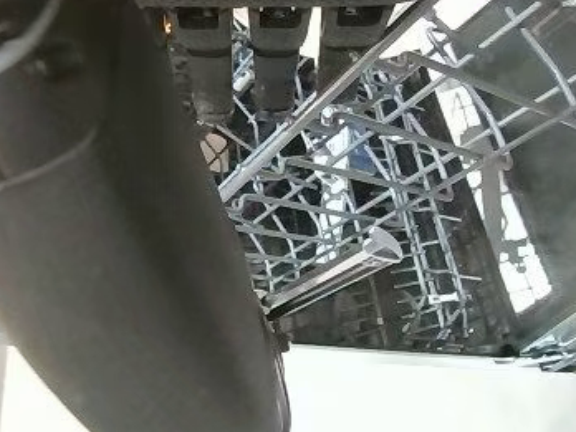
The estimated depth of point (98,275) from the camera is 6.1 centimeters.
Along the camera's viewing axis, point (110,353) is 6.9 centimeters out.
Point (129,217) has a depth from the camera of 5.9 centimeters.
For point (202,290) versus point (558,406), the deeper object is point (558,406).
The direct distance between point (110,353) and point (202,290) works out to 1.6 centimeters.
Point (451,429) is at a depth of 42.3 centimeters.
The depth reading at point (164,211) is 6.3 centimeters.
